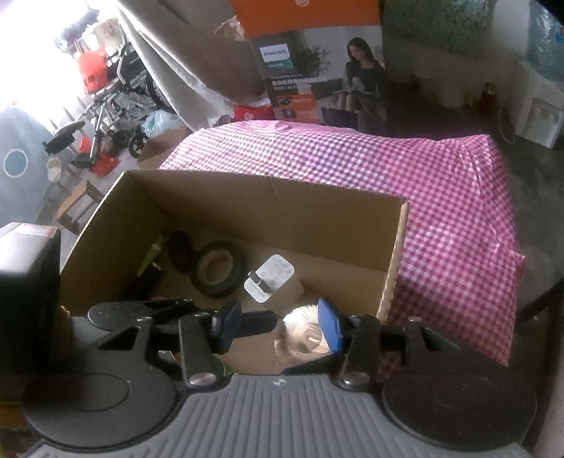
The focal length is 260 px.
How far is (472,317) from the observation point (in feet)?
0.590

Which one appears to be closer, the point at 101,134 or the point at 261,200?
the point at 261,200

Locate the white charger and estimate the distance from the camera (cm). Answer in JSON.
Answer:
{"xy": [270, 278], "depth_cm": 20.9}

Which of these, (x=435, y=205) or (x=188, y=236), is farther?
(x=188, y=236)

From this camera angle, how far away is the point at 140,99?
1223mm

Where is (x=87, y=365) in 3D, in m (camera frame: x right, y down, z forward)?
(-0.052, 0.034, 0.050)

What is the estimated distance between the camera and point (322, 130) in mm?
368

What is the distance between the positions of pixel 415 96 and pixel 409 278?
49.47 inches

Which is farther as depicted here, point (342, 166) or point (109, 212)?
point (342, 166)

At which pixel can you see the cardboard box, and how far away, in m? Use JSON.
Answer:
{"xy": [395, 254], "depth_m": 0.132}

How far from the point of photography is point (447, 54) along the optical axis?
81.1cm

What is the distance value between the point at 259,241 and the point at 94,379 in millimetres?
234

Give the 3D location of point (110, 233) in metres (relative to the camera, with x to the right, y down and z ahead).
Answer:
(-0.192, -0.007, 0.254)

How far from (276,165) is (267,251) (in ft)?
0.425

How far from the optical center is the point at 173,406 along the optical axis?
0.045 meters

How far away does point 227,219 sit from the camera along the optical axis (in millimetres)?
262

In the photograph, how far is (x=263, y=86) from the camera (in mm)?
1141

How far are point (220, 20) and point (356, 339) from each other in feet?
4.213

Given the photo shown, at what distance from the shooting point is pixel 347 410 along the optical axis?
0.046 meters
